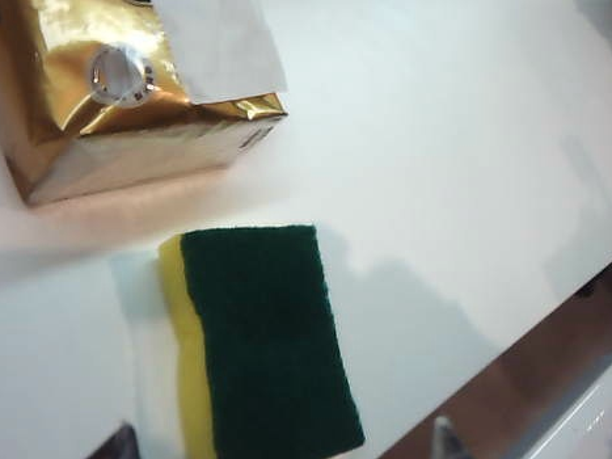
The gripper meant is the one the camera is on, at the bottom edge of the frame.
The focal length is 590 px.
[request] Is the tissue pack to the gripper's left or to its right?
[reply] left
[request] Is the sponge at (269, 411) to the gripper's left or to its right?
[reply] left
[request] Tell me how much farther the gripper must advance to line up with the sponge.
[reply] 10.4 cm
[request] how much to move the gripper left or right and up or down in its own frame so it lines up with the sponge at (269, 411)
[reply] 2.1 cm left and 10.5 cm down
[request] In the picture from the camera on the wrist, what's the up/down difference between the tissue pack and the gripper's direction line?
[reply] 1.1 cm up
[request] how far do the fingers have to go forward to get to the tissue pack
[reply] 12.7 cm
